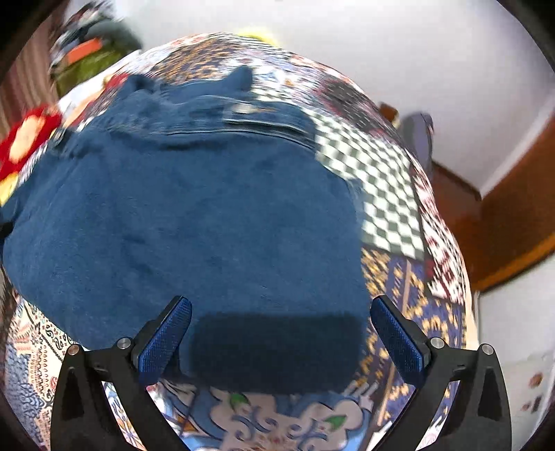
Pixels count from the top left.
how far away is point (394,77) from the camera in this shot -> 87.0 cm.
How much distance separates the camera from point (172,398)? -> 10.0 cm.
Out of point (165,343) and point (125,272), which one is the farther away? -> Point (125,272).
How far does point (381,75) lie from the point of view of this shot? -> 88.9 cm.
depth from camera for point (332,140) -> 24.7 cm.
i need the depth for point (169,399) -> 9.8 cm.
